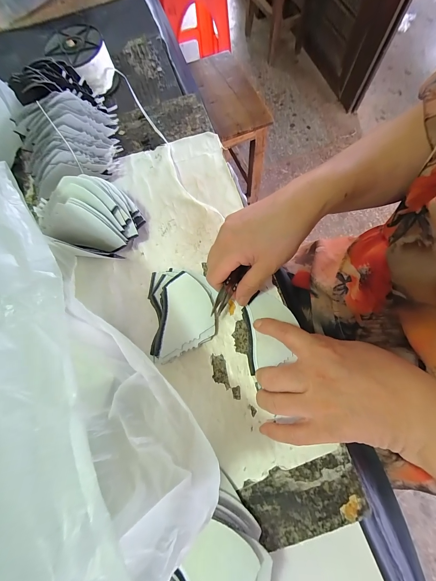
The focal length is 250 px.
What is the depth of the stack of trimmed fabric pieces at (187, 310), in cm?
28.9
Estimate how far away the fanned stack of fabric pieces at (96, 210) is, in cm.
30.6
